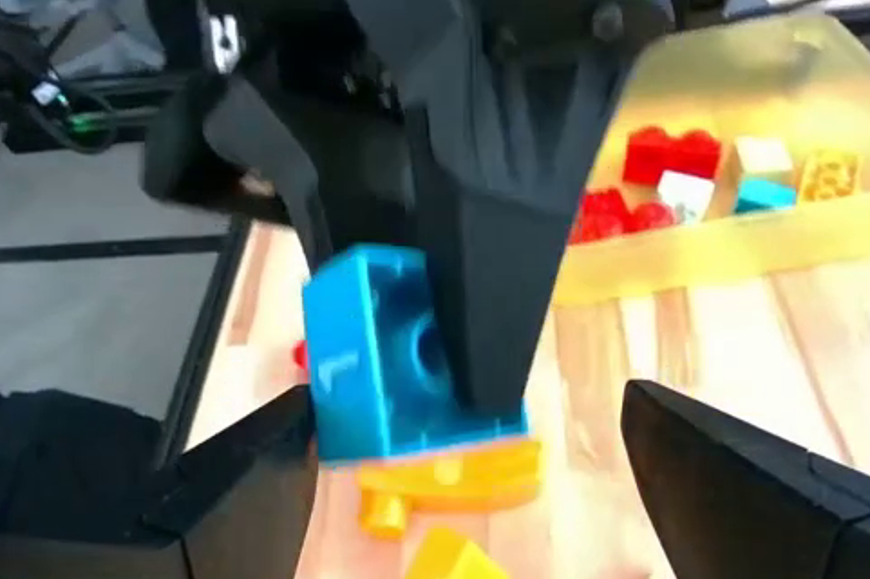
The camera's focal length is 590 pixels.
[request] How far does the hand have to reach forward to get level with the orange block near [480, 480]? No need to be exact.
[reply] 0.15 m
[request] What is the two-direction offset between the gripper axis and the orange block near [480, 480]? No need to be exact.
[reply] 0.01 m to the right, then 0.13 m down
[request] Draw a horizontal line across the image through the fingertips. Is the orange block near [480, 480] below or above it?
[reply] below
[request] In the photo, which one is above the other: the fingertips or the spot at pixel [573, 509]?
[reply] the fingertips
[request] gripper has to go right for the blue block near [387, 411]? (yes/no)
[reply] no
